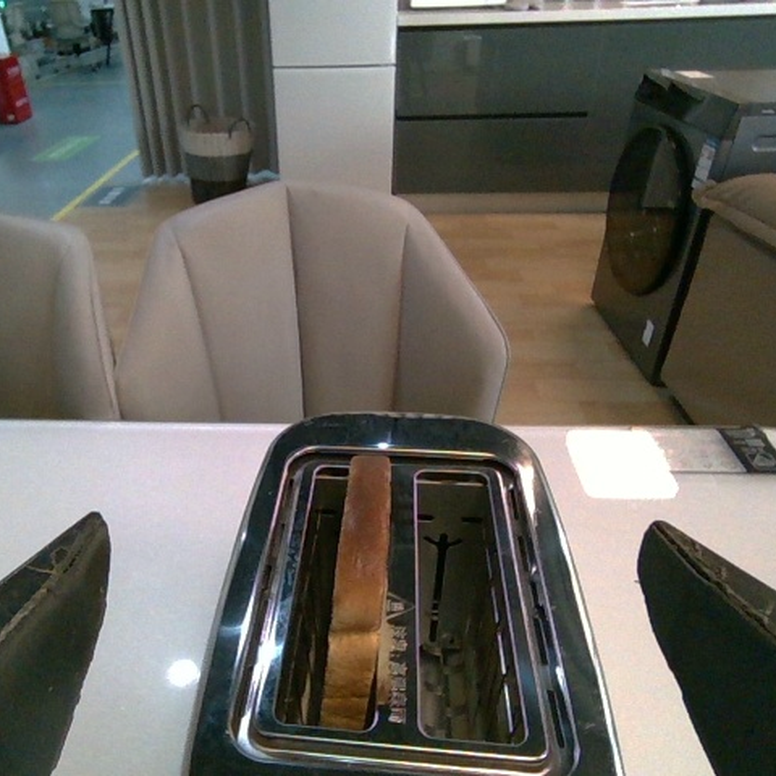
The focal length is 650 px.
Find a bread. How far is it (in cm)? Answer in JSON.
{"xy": [361, 582], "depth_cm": 24.3}
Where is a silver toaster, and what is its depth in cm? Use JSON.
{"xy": [547, 647], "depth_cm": 25.4}
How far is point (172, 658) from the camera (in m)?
0.47
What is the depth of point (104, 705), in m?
0.45
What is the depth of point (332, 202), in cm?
85.1
